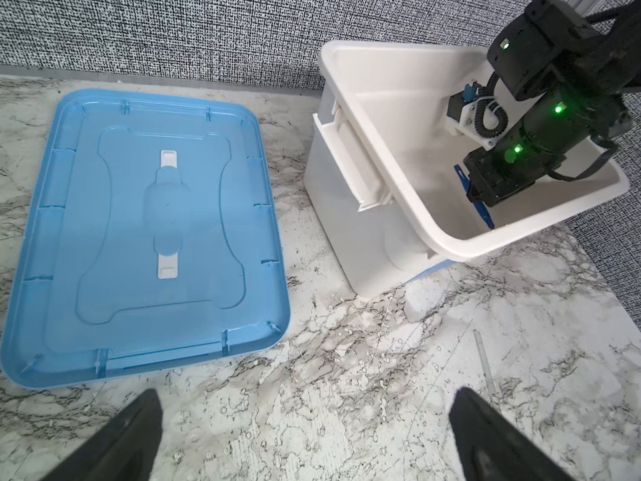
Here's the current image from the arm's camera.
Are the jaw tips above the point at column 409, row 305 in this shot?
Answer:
No.
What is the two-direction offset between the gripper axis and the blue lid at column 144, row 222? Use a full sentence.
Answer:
Move the gripper 17.6 cm to the left and 4.6 cm down.
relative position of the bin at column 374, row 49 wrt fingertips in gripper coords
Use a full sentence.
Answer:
To land the fingertips on the bin at column 374, row 49, translate the gripper 7.7 cm to the right, 11.3 cm up and 30.3 cm forward.
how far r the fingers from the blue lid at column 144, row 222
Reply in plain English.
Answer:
Straight-line range from the fingertips to the blue lid at column 144, row 222: 30.3 cm.
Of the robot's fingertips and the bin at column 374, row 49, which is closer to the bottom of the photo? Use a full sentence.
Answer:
The robot's fingertips are nearer the bottom of the photo than the bin at column 374, row 49.
